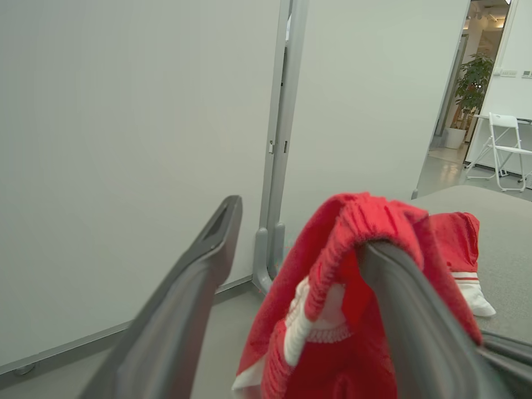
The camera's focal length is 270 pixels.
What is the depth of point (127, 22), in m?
0.440
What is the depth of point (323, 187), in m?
0.949
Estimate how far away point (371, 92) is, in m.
0.949
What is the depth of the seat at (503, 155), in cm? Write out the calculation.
True span ≈ 70.2 cm
Opposite edges: (496, 177), (516, 119)
Span in pixels = √((516 - 496)² + (177 - 119)²) = 61 px
Distance = focal length × true span / span in pixels = 270 × 70.2 / 61 = 310.7 cm
